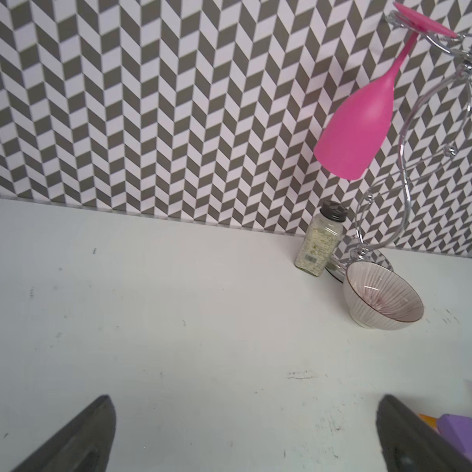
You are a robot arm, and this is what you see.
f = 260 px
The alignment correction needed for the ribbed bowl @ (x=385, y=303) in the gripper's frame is 234 millimeters to the right and 161 millimeters down.
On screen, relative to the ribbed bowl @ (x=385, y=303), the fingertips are lower.
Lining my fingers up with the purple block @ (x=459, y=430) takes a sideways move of 192 millimeters to the right.
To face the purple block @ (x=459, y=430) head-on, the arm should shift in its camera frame down.
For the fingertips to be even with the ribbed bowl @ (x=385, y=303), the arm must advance 285 millimeters.
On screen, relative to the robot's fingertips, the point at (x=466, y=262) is higher.
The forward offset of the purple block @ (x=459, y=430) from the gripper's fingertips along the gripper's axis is 80 millimeters.
